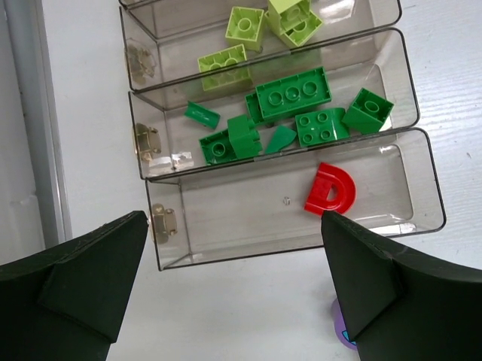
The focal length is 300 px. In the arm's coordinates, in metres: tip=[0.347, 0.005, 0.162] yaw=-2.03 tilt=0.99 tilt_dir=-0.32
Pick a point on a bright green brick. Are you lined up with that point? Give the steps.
Bright green brick: at (245, 30)
Where the gripper would land if lowered straight down: (269, 213)
Offset right in the image ≈ -0.014 m
Offset up in the image ≈ 0.174 m
Image right, in the arm's axes = (cos(yaw), sin(yaw)) = (cos(-2.03), sin(-2.03)) = (-0.443, -0.896)
Image up, in the arm's axes = (-sin(yaw), cos(yaw)) = (0.896, -0.443)
Move = offset right × image right + offset up × image up = -0.014 × (-0.443, -0.896) + 0.174 × (0.896, -0.443) = (0.162, -0.065) m
New position = tip + move = (0.347, 0.005) + (0.162, -0.065) = (0.509, -0.060) m
Distance to move = √(0.162² + (-0.065)²) = 0.175 m
Lined up (within 0.02 m)? 0.175 ≥ 0.02, so no
